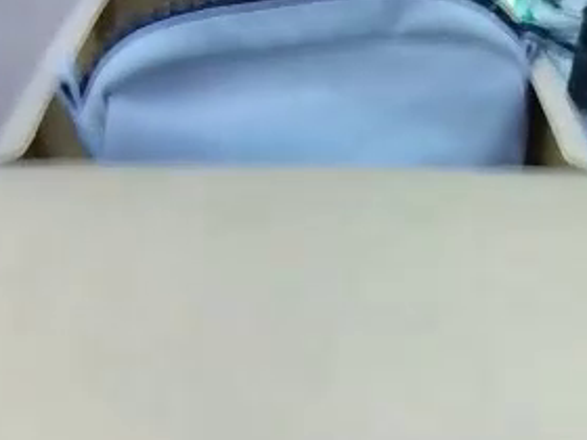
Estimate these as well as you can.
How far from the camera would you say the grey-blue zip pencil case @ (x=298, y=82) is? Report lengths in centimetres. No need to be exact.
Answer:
30 cm
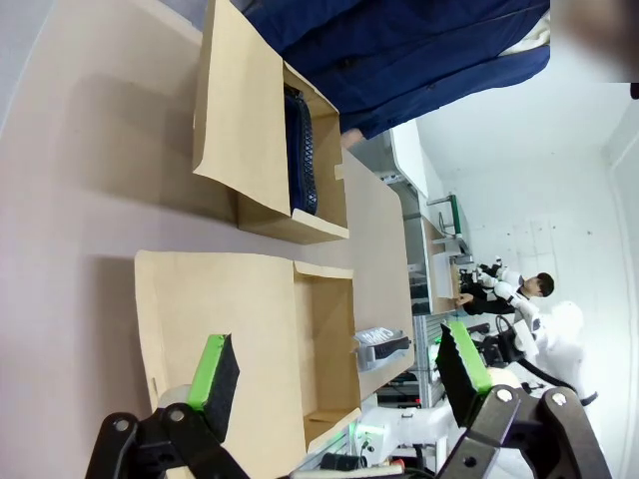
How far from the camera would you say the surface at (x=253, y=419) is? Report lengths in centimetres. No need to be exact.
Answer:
33 cm
